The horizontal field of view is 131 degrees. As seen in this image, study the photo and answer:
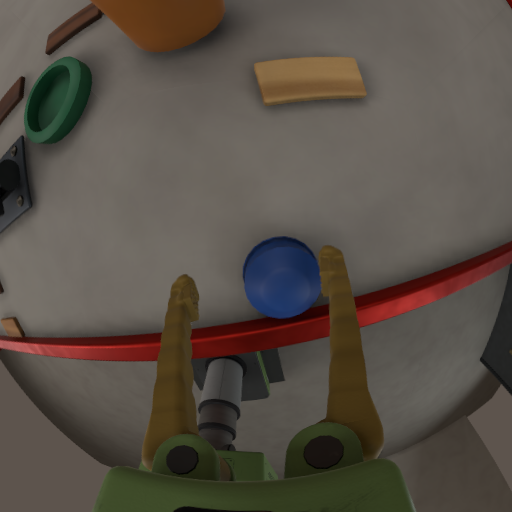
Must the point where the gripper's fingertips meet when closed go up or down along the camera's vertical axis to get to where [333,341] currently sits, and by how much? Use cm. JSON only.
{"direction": "down", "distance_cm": 1.8}

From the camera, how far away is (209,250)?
21.1cm

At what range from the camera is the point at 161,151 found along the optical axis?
18.1cm

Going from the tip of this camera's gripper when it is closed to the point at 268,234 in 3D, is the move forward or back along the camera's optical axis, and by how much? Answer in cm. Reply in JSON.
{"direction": "forward", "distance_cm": 3.4}

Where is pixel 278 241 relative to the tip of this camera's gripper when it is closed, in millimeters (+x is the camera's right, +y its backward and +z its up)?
(20, -29, 28)

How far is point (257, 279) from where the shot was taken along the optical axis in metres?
0.183

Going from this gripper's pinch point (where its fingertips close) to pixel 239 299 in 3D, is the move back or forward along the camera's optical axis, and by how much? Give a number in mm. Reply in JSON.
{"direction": "forward", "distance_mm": 55}

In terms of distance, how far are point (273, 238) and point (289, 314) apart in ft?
0.234

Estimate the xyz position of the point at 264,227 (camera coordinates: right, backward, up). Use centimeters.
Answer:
(0.8, -20.5, 2.6)

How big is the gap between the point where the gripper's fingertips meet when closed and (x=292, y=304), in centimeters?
4.2

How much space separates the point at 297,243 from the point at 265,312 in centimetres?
7.0

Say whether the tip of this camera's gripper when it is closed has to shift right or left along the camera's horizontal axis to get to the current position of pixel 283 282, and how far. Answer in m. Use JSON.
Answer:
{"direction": "right", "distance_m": 0.022}

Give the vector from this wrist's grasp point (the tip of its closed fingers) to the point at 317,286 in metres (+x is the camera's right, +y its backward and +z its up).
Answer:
(0.053, -0.017, -0.012)

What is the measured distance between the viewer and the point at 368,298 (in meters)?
0.213

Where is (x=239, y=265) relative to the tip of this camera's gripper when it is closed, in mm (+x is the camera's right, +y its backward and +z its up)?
(-17, -43, 5)

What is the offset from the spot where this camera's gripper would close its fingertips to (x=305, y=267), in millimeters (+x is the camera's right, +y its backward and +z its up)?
(40, -7, 5)

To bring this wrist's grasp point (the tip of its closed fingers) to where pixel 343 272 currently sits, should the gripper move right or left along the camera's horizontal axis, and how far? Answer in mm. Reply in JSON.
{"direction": "right", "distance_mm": 52}

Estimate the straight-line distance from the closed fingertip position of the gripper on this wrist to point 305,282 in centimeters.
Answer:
4.1

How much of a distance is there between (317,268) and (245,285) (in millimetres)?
64

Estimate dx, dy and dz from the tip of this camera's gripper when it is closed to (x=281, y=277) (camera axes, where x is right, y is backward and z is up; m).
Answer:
(0.020, -0.004, -0.003)
